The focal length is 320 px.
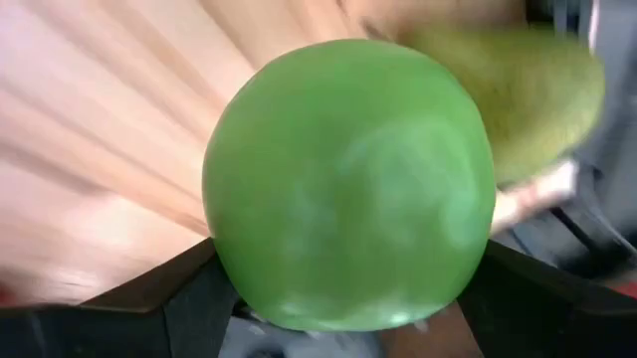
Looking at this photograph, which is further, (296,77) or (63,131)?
(63,131)

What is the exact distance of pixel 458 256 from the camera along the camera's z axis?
7.2 cm

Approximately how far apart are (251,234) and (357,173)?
0.027 metres

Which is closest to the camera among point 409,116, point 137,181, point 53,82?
point 409,116

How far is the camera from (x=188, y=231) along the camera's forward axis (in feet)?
0.773

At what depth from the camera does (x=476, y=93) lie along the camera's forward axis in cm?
14.9

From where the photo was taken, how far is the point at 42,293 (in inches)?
9.52

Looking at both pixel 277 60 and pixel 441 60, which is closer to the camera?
pixel 277 60

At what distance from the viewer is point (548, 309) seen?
64 mm

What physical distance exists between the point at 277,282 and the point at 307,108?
3.9 cm

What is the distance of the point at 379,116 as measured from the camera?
6.3 centimetres

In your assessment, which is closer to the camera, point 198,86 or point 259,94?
point 259,94

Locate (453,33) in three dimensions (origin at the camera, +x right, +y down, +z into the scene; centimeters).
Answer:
(7.0, -7.5, 16.3)

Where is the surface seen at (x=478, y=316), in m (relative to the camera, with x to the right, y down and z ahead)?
(0.044, 0.037, 0.086)

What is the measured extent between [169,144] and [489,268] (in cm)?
16.5

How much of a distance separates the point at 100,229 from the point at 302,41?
0.176 meters

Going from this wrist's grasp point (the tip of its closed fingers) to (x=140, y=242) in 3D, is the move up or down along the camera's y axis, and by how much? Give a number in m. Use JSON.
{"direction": "down", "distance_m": 0.025}

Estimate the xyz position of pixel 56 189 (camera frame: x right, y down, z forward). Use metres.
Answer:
(-0.146, 0.005, 0.180)

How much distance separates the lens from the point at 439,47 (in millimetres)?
158

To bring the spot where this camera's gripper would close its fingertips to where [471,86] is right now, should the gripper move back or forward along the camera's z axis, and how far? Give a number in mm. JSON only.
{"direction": "forward", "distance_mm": 41}

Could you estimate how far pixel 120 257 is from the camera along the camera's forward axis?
236mm

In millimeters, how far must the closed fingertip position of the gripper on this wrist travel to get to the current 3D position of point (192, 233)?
165

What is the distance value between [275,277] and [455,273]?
0.135 feet

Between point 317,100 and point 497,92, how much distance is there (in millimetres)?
118

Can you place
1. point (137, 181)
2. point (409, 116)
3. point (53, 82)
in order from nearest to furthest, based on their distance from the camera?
point (409, 116) < point (53, 82) < point (137, 181)

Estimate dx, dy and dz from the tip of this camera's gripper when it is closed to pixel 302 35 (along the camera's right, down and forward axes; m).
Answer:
(-0.017, -0.089, 0.046)

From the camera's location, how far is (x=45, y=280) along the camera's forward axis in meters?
0.232
